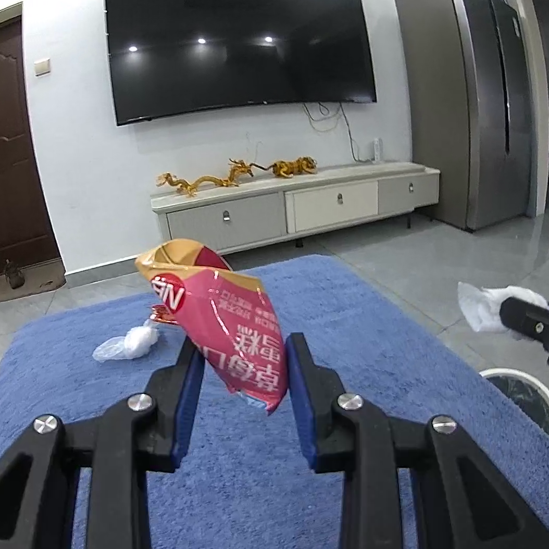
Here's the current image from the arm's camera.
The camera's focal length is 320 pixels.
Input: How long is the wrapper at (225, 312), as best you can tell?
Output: 6.8cm
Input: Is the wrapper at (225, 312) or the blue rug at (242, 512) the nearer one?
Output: the wrapper
